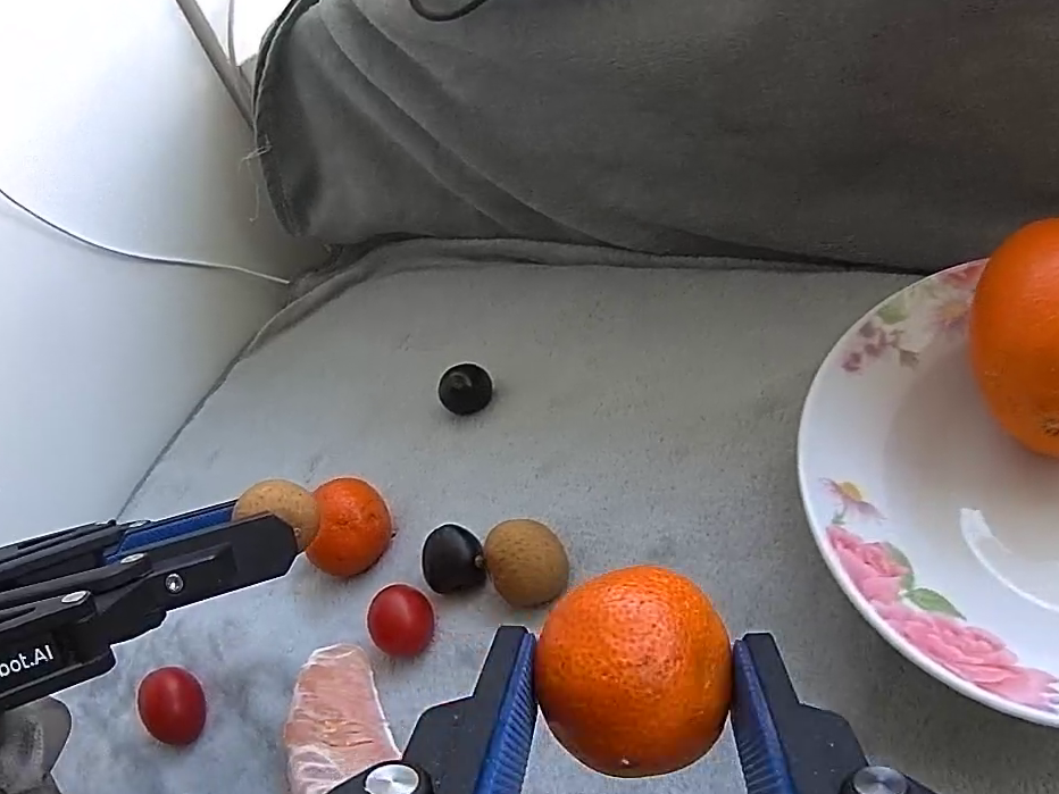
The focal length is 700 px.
Rotate the picture so its left edge becomes the top. Is the dark fruit seen at (x=451, y=558) now below or above the small mandarin seen at (x=632, y=670)? -> Above
Compared with the dark fruit seen at (x=451, y=558), does the small mandarin seen at (x=632, y=670) need the focus ring turned more toward minimum focus? -> Yes
To centre the flowered plate seen at (x=894, y=596), which direction would be counterproductive to pan, left or right? -> Left
Someone behind the camera has a finger on the dark fruit seen at (x=451, y=558). Should I tell them to slide it right or left to reach the small mandarin seen at (x=632, y=670)? -> Right
